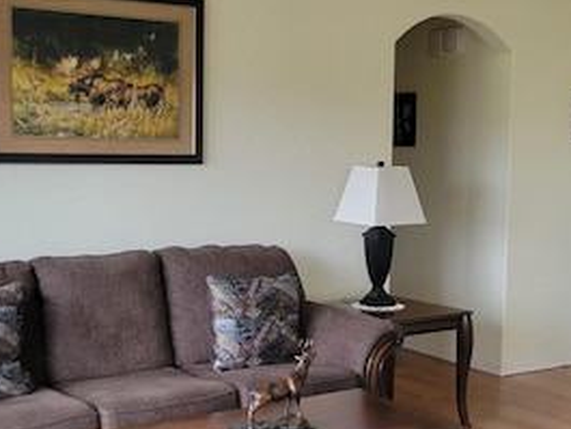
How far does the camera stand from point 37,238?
4357mm

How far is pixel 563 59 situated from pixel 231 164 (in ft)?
7.61

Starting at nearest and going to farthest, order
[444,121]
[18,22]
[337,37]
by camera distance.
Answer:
[18,22], [337,37], [444,121]

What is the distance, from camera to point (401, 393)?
548cm

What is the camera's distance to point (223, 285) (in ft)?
14.1

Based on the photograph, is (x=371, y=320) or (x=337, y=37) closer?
(x=371, y=320)

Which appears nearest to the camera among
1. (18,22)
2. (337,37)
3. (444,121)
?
(18,22)

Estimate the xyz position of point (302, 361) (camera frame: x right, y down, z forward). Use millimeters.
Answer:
(60, 488, 3242)

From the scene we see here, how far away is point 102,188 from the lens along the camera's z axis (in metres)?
4.49

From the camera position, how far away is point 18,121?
14.0 feet

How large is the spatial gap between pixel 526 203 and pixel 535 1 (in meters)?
1.21

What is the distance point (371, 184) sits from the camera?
4744mm

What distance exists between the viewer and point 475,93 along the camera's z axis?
235 inches

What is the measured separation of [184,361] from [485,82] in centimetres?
271

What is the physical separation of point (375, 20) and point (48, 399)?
8.71 ft

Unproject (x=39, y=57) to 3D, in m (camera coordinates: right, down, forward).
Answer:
(-1.03, -0.67, 4.28)

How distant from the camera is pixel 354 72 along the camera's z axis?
5.14m

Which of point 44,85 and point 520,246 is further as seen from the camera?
point 520,246

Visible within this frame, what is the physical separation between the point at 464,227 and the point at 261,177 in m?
1.77

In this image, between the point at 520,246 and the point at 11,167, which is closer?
the point at 11,167

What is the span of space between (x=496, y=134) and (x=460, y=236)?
2.43ft

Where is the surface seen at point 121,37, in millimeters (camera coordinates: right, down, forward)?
(-722, -786, 4460)

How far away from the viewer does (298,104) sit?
16.3 feet
